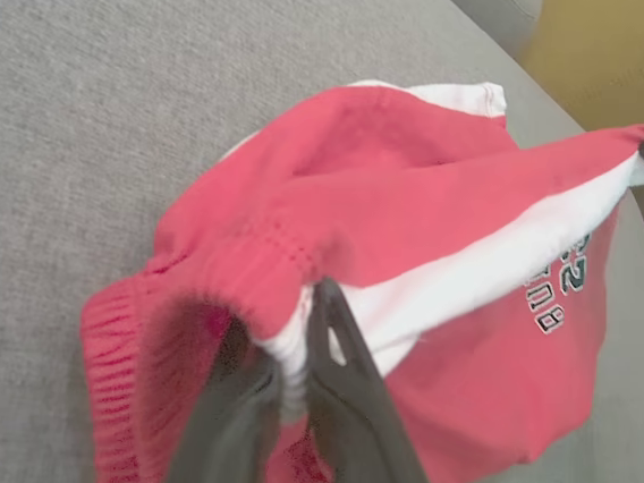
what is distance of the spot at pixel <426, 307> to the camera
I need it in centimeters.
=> Approximately 13.6 cm.
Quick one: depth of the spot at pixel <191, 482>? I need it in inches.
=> Approximately 2.5 in.
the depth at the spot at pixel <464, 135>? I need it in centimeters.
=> Approximately 27.6 cm.
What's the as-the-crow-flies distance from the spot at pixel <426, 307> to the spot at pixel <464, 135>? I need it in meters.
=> Approximately 0.162 m.
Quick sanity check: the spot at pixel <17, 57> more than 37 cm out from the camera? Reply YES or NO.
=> NO.
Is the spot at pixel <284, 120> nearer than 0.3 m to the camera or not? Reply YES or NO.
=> YES.
